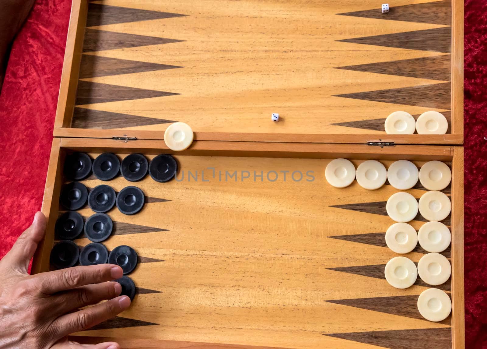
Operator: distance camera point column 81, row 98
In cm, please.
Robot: 57.2
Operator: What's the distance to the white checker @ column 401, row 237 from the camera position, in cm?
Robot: 51.6
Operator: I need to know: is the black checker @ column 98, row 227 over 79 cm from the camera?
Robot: nope
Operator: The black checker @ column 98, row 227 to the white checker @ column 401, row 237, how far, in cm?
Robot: 31.0
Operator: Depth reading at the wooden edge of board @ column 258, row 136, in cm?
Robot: 52.8
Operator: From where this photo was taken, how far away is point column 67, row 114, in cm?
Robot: 55.8
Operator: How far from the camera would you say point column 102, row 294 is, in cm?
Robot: 49.6
